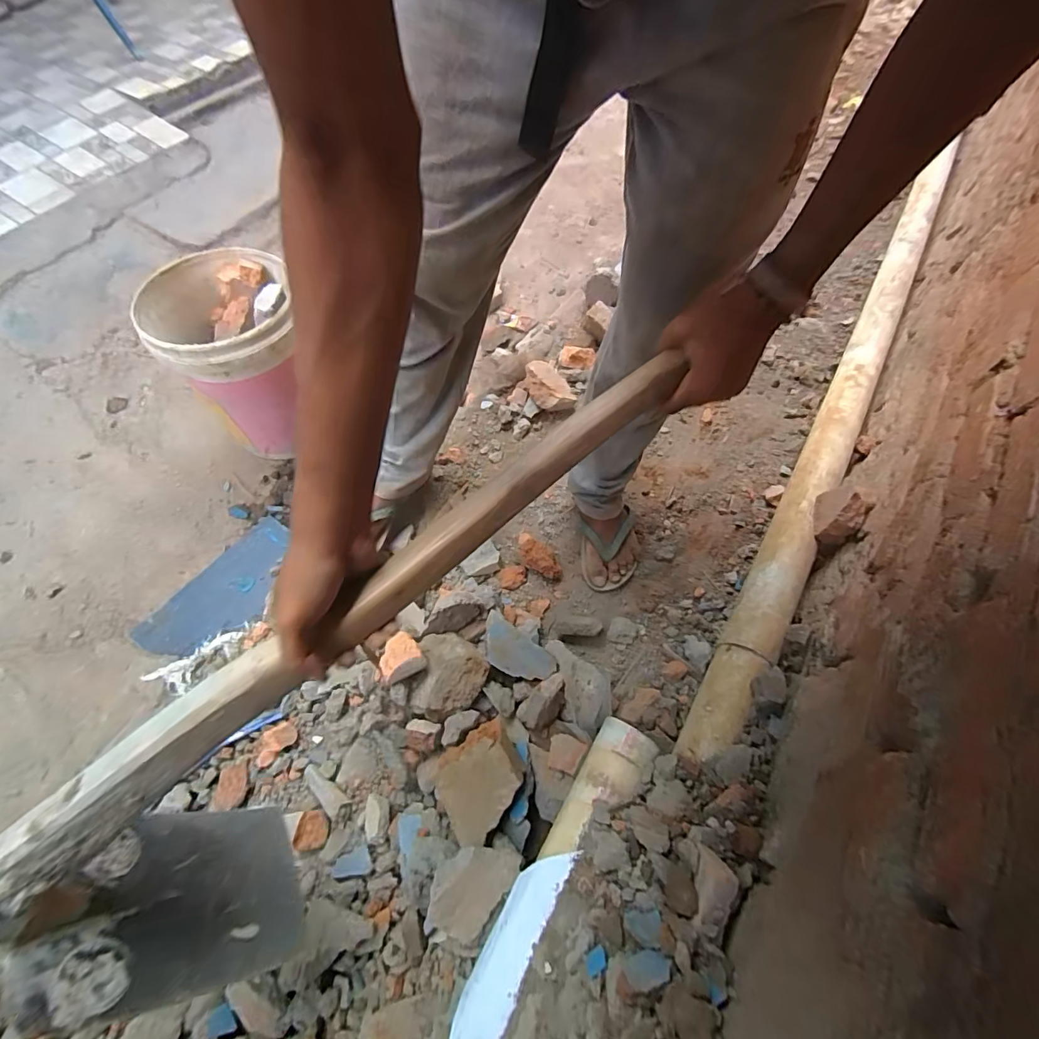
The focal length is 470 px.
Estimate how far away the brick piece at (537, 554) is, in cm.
90.6
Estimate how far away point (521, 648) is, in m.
0.75
